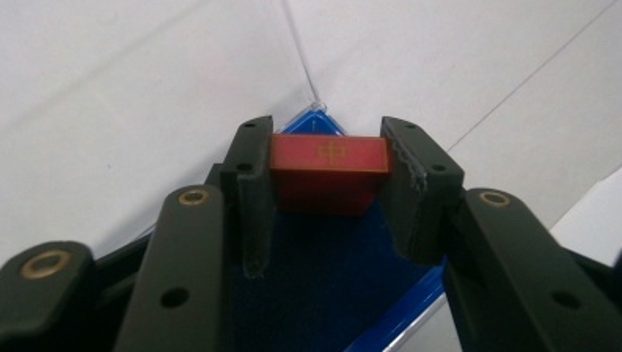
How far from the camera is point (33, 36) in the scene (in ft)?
0.583

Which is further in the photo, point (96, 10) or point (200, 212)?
point (96, 10)

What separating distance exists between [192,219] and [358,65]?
0.409ft

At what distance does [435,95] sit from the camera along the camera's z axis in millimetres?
159

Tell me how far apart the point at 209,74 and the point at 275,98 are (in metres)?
0.036

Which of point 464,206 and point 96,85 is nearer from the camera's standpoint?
point 464,206

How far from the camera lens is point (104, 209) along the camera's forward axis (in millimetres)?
145

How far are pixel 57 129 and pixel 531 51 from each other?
230mm

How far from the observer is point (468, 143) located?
5.92 inches

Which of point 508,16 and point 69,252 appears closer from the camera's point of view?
point 69,252

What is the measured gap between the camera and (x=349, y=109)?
158 millimetres

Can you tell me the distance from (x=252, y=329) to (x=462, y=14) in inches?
6.93

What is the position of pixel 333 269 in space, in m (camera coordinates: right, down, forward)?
(0.008, 0.033, 0.120)

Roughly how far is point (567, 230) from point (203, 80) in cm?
17.1

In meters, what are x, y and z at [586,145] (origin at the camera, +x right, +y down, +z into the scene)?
(0.119, -0.013, 0.148)

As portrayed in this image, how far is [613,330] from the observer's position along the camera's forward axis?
0.160ft

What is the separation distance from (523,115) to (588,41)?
0.055 meters

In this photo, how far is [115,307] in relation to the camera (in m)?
0.063

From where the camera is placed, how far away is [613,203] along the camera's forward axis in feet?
0.455

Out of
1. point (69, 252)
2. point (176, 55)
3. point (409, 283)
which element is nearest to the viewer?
point (69, 252)

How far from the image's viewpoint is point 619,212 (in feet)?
0.451

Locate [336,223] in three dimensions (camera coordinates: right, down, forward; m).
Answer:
(0.010, 0.018, 0.127)

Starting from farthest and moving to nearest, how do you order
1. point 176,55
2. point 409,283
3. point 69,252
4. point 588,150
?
point 176,55 > point 588,150 > point 409,283 > point 69,252
